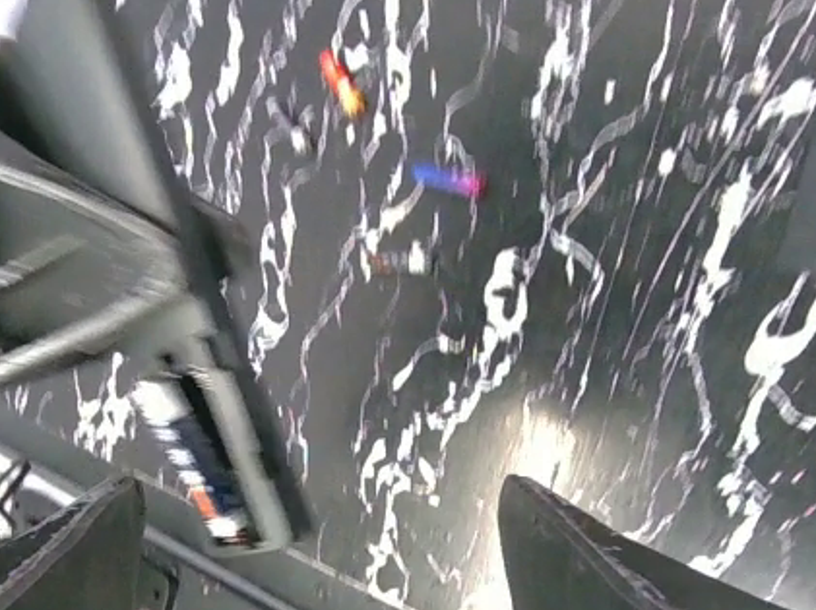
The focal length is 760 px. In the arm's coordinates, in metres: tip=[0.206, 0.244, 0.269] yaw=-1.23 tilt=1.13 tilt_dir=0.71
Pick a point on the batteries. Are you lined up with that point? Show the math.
Batteries: pixel (446, 179)
Where the gripper would land if lowered straight down: (665, 497)
Error right in the image ≈ -0.100 m
Error up in the image ≈ 0.176 m
Image right, in the arm's axes = (cos(yaw), sin(yaw)) = (cos(-1.23), sin(-1.23)) = (0.334, -0.942)
Image up, in the arm's axes = (-sin(yaw), cos(yaw)) = (0.942, 0.334)
Move = error right × image right + error up × image up = -0.100 × (0.334, -0.942) + 0.176 × (0.942, 0.334) = (0.132, 0.153) m
New position = tip + move = (0.206, 0.244) + (0.132, 0.153) = (0.338, 0.397) m
Length of the move = √(0.132² + 0.153²) = 0.202 m
Lined up (within 0.02 m)? 0.202 ≥ 0.02, so no
